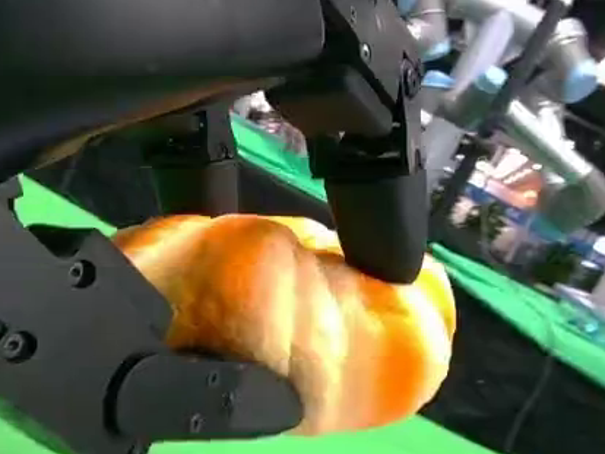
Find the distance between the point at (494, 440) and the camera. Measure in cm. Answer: 77.6 cm.
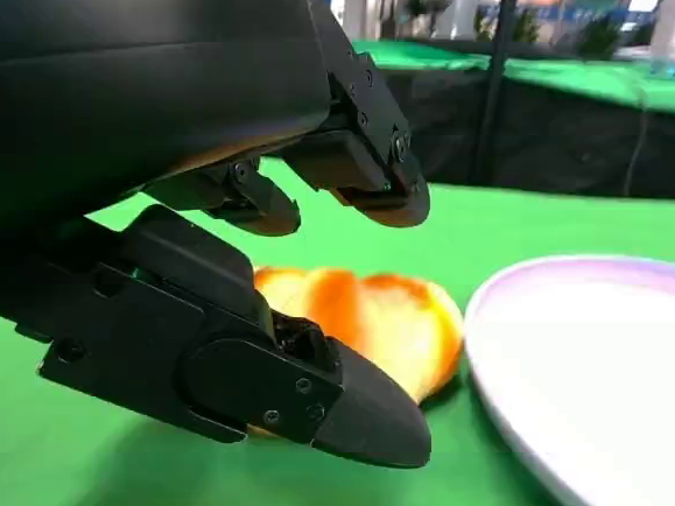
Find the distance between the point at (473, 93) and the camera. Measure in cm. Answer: 74.0 cm.
